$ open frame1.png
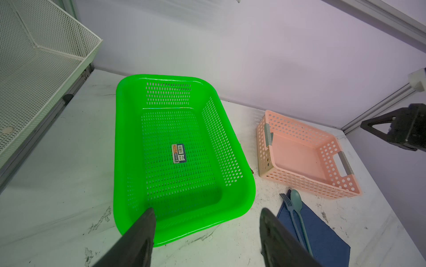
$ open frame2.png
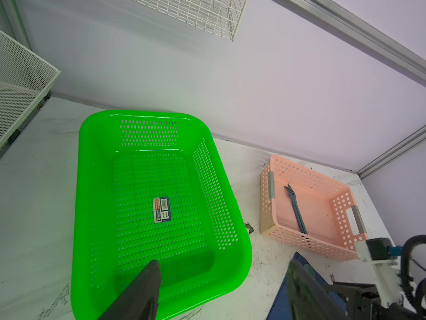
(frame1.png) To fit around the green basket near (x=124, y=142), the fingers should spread 10.6 inches.
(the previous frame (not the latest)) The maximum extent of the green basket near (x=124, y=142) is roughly 14.8 inches.
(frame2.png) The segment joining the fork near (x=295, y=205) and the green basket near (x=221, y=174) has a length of 11.4 inches.
